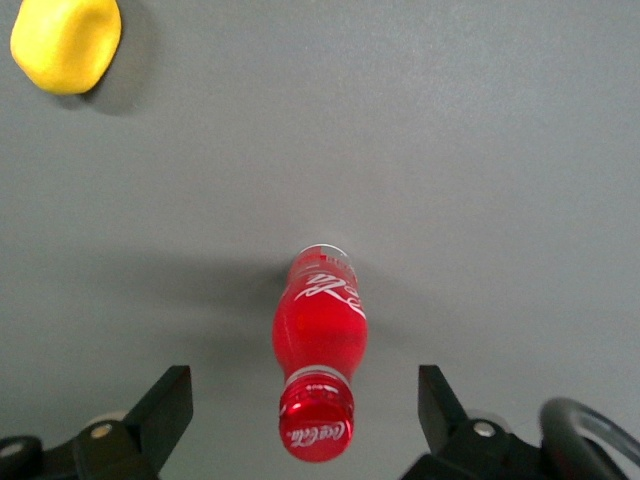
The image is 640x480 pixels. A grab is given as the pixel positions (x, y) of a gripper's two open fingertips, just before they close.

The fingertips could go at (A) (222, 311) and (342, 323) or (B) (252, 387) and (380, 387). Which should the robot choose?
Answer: B

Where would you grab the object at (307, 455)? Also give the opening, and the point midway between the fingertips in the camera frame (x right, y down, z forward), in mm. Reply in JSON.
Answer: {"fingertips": [[256, 377], [376, 375]], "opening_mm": 45, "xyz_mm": [-3, 51, 145]}

